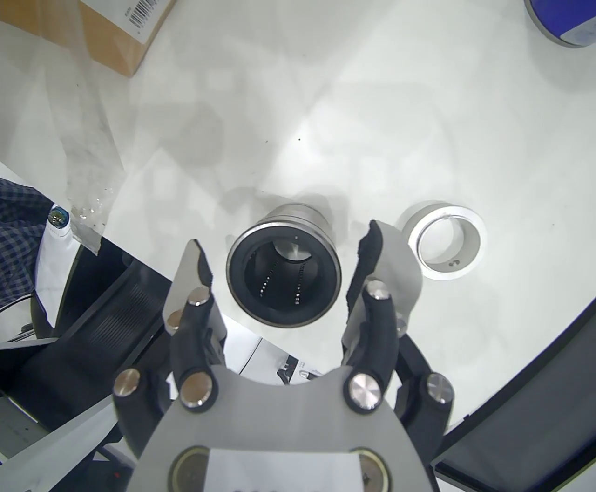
estimated 3D distance, the spot at (296, 55) to the spot at (247, 38) ... 33 millimeters
the spot at (493, 448) depth ... 406 millimeters
depth reading for the spot at (247, 38) ... 134 millimeters
shallower of the spot at (163, 75) and the spot at (93, 53) ... The spot at (93, 53)
distance camera to the spot at (352, 16) ... 122 millimeters
the spot at (68, 32) distance from lens ... 100 millimeters
